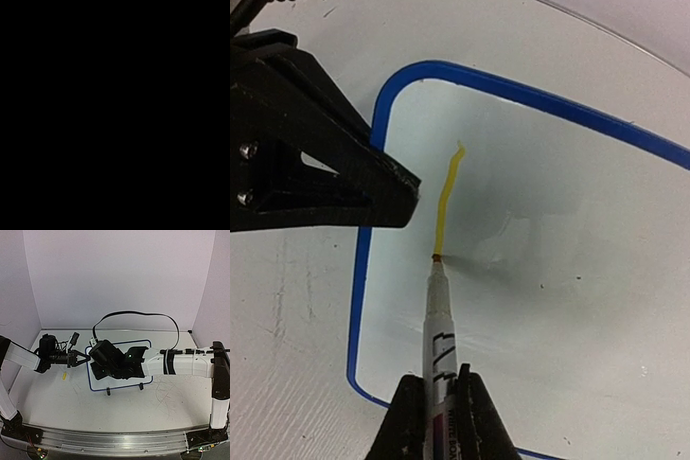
Should you shift left or right to be lined up with the small blue-framed white whiteboard at [584, 250]? -> right
How much should the claw move across and up or down to aim at the slim white marker pen at [438, 322]? Give it in millimeters. -> 3 millimeters to the left, 5 millimeters up
How far must the end effector move forward until its tips are level with the small blue-framed white whiteboard at [584, 250]? Give it in millimeters. -> 45 millimeters
